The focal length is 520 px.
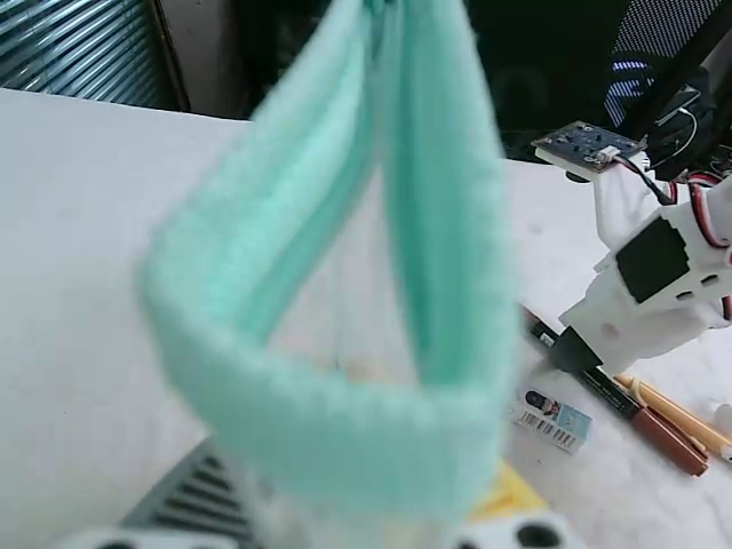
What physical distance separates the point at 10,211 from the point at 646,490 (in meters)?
0.440

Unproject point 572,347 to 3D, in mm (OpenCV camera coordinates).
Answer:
(118, 42, 299)

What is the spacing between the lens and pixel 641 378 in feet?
1.048

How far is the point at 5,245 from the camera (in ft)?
1.133

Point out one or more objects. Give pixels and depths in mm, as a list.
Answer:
- pen [643,422]: 291 mm
- light blue eraser [549,418]: 285 mm
- orange pencil [686,422]: 291 mm

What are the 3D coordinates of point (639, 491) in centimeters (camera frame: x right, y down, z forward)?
(13.9, 11.1, 26.5)

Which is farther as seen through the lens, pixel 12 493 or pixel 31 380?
pixel 31 380

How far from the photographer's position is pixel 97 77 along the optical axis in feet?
3.111

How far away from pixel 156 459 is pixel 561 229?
0.335 meters

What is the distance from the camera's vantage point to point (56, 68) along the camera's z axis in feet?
2.751

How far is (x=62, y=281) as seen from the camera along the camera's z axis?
1.073ft

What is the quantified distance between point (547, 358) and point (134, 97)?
105.0 cm

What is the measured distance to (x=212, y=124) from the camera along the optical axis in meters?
0.484

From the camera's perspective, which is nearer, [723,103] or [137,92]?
[137,92]

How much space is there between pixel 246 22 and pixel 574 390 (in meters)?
1.692

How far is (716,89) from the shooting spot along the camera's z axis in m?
1.830

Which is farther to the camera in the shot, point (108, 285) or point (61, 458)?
point (108, 285)

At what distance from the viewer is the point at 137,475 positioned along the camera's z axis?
0.804 feet
